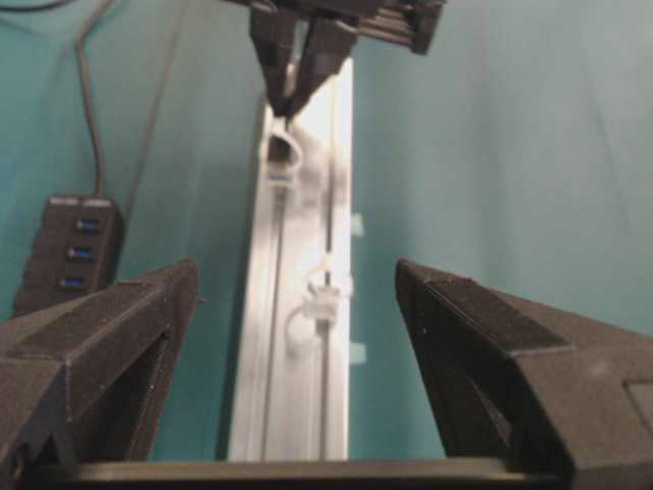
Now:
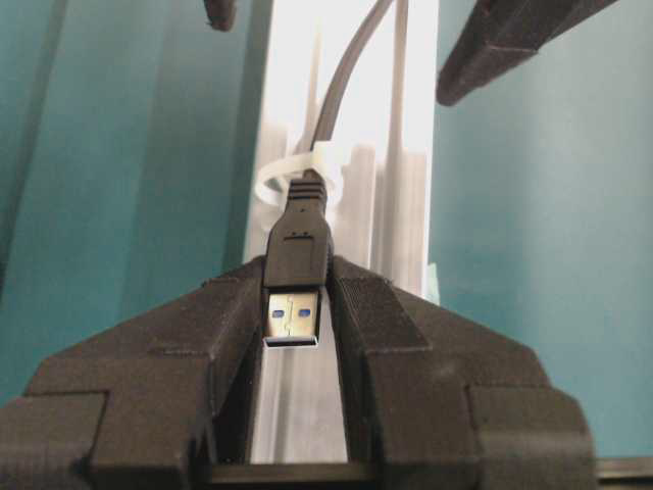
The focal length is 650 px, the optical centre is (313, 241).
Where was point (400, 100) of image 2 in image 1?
[335, 137]
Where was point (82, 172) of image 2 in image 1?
[169, 178]
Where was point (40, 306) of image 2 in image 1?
[147, 239]
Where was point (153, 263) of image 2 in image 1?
[207, 218]
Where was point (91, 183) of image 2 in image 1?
[174, 183]
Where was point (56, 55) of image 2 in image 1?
[155, 128]
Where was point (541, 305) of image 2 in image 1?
[416, 233]
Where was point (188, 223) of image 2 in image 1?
[226, 200]
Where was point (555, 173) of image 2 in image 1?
[422, 173]
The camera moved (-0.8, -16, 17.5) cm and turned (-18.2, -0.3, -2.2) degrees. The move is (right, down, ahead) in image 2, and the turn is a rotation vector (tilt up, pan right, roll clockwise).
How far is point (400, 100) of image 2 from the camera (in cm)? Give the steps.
Match in image 1: (335, 137)
Lens distortion: small
Corrected for the turn = (335, 137) rotated by (18.2, 0.3, 2.2) degrees = (350, -93)
Shift in y = -93 - 100 = -193 px
Pixels from centre = -93 - 241 = -334 px
Depth = (focal length · move down - pixels from centre · move ahead) / shift = (650 · (-16) - (-334) · 17.5) / (-193) = (-10400 - (-5845)) / (-193) = -4555 / (-193) = 23.6 cm
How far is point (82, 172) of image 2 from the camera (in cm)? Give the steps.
Match in image 1: (169, 178)
Lens distortion: small
Corrected for the turn = (169, 178) rotated by (18.2, 0.3, 2.2) degrees = (167, -51)
Shift in y = -51 - 172 = -223 px
Pixels from centre = -51 - 241 = -292 px
Depth = (focal length · move down - pixels from centre · move ahead) / shift = (650 · (-16) - (-292) · 17.5) / (-223) = (-10400 - (-5110)) / (-223) = -5290 / (-223) = 23.7 cm
